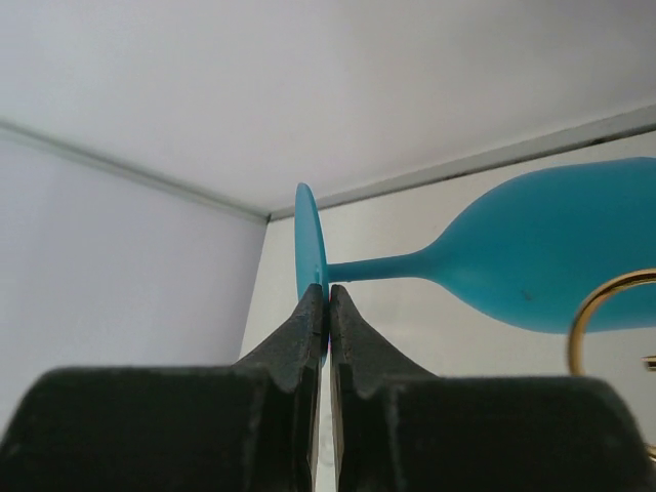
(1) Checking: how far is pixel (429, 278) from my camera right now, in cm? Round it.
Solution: 18
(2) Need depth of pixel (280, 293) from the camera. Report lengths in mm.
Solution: 849
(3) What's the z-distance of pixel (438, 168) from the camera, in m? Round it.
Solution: 0.60
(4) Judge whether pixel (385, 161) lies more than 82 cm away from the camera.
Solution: nope
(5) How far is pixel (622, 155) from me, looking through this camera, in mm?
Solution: 402
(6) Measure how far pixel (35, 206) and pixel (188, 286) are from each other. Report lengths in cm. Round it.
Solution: 33
